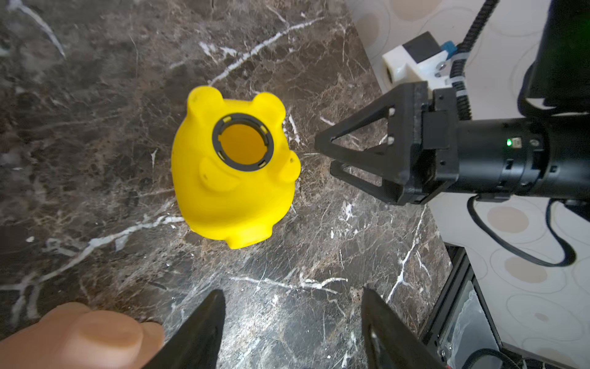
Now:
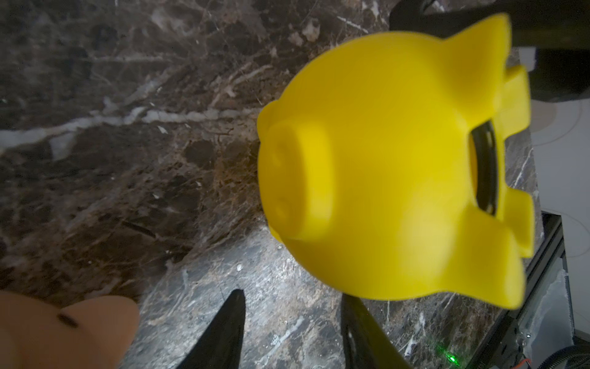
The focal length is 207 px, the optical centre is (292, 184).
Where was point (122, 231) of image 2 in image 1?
[148, 287]
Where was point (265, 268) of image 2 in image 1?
[233, 304]
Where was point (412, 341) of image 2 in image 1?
[347, 355]
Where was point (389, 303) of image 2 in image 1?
[324, 325]
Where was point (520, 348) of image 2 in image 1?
[443, 358]
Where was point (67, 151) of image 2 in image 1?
[123, 245]
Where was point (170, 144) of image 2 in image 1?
[177, 233]
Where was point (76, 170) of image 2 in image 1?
[127, 255]
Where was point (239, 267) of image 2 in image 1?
hidden
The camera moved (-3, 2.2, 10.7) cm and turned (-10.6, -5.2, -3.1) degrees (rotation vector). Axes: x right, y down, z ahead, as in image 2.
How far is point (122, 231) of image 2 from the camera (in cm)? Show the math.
In image 1: (148, 287)
Lens distortion: small, but non-square pixels can throw off triangulation
Depth ~ 10.7 cm
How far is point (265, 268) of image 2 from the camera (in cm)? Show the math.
In image 1: (233, 304)
Lens distortion: small, but non-square pixels can throw off triangulation
Depth ~ 14.1 cm
